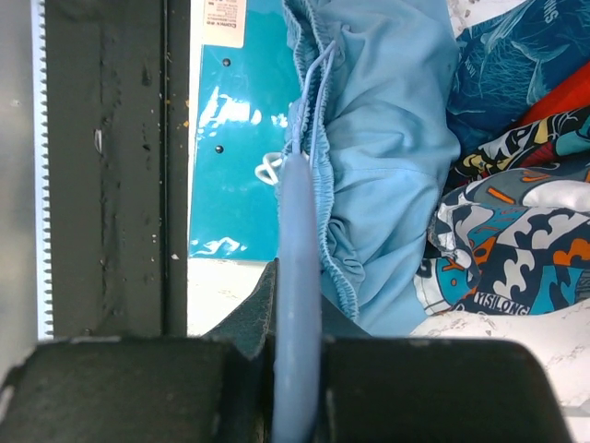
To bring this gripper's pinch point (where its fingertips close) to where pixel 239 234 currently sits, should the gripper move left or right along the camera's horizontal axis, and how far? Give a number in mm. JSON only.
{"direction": "left", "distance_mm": 53}

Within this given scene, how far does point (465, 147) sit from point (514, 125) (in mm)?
66

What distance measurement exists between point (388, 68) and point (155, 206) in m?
0.266

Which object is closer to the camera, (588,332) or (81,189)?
(81,189)

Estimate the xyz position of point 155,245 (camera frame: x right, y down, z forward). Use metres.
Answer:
(-0.148, 0.025, 0.386)

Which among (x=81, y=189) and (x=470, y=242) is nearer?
(x=470, y=242)

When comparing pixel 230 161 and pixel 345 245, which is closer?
pixel 345 245

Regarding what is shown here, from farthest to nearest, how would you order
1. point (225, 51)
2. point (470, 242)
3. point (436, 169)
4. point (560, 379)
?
1. point (560, 379)
2. point (225, 51)
3. point (436, 169)
4. point (470, 242)

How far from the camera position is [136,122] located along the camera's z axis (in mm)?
378

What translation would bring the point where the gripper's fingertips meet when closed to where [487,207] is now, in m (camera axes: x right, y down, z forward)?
(0.123, -0.030, 0.075)

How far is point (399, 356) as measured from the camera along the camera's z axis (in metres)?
0.034

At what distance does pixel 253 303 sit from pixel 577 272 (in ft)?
1.361

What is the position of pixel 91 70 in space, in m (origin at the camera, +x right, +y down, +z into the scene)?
(-0.209, -0.157, 0.369)

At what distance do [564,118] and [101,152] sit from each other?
15.68 inches

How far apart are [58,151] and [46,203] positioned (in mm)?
55

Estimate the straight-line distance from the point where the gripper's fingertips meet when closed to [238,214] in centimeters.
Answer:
22.3

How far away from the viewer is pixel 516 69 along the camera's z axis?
254 millimetres

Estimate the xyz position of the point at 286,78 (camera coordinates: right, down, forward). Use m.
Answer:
(-0.007, -0.144, 0.362)

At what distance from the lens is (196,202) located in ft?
1.184

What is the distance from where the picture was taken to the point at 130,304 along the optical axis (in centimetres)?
38.6

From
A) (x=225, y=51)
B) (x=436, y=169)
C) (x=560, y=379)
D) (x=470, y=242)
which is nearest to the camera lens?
(x=470, y=242)

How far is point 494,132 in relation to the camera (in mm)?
319

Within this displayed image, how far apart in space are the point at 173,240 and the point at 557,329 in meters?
0.466

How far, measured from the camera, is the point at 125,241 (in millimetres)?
382

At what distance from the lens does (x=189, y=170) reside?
0.388 metres

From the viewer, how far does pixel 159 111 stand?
0.381 m

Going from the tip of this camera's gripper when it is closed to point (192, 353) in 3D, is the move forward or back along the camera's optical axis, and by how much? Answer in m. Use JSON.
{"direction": "back", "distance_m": 0.115}
